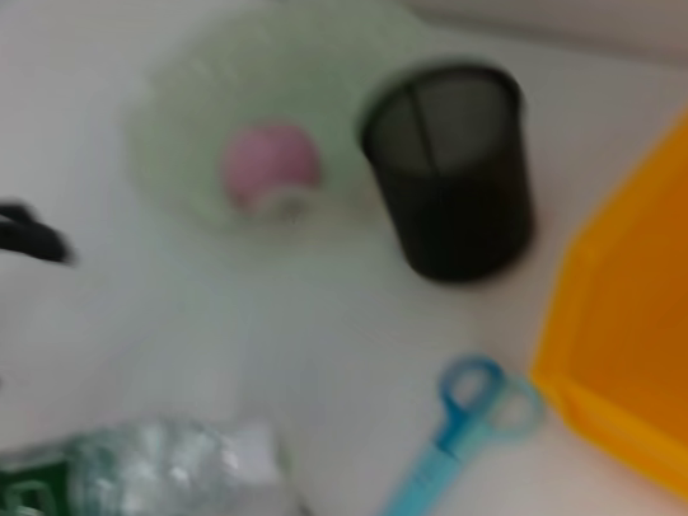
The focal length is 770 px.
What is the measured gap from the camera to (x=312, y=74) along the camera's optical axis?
23.87 inches

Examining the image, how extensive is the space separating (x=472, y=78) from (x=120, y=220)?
11.90 inches

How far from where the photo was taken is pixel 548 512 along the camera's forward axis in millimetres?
358

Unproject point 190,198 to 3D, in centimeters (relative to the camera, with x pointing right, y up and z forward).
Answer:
(-11.2, 4.3, 56.1)

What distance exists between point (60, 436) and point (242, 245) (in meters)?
0.168

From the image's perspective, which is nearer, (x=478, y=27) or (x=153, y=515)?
(x=153, y=515)

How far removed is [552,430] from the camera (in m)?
0.382

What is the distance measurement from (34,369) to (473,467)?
302 mm

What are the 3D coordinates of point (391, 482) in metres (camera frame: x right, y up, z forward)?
(0.024, -0.114, 0.390)

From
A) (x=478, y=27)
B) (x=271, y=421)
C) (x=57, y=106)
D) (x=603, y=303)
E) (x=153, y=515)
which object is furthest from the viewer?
(x=57, y=106)

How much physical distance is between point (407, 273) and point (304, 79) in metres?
0.215

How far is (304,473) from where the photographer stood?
1.334 feet

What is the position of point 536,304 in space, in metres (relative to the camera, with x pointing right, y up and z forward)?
(0.106, -0.026, 0.431)

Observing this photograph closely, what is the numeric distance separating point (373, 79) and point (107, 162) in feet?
0.764

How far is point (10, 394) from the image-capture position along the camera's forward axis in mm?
505

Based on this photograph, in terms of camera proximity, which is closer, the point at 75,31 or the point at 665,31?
the point at 665,31

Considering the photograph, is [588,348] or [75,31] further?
[75,31]

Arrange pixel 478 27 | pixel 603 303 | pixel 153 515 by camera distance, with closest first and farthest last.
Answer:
pixel 603 303
pixel 153 515
pixel 478 27

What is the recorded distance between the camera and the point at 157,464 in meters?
0.383

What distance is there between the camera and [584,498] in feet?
1.173

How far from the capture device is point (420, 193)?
14.87 inches

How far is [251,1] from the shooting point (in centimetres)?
73.3
